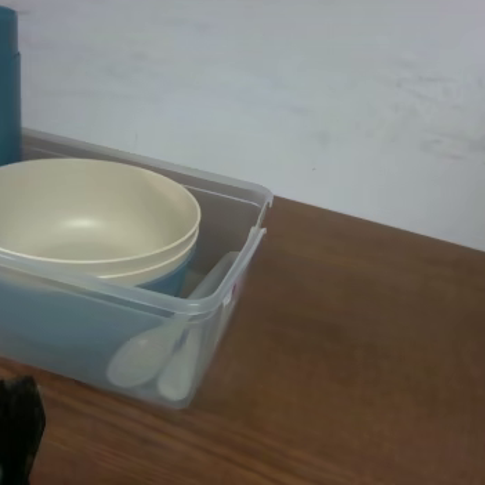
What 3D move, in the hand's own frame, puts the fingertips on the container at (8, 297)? left: 15.0 cm; down: 7.4 cm; forward: 15.4 cm
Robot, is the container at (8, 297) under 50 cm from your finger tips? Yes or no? yes
